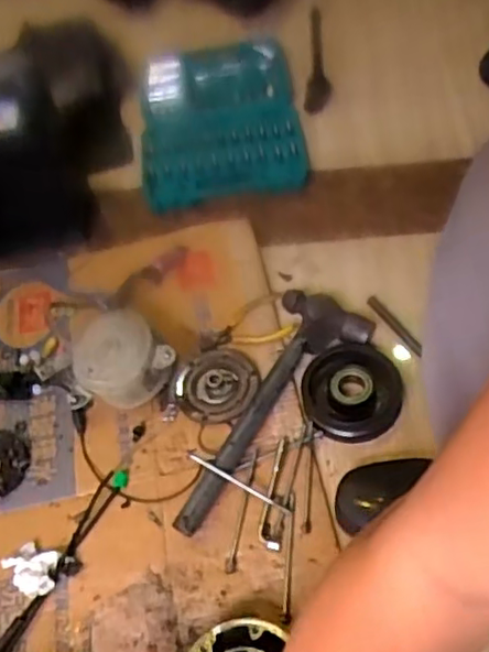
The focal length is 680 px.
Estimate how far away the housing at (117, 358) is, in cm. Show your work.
Edge pixels: (85, 324), (153, 398)
Physical size ≈ 11.7 cm
Size in pixels = √((153 - 85)² + (398 - 324)²) = 100 px
Distance from the camera = focal length · physical size / size in pixels = 680 · 11.7 / 100 = 79.6 cm
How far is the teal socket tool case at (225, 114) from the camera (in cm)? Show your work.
Edge pixels: (141, 146), (300, 120)
Physical size ≈ 25.2 cm
Size in pixels = √((300 - 141)² + (146 - 120)²) = 161 px
Distance from the camera = focal length · physical size / size in pixels = 680 · 25.2 / 161 = 106.4 cm
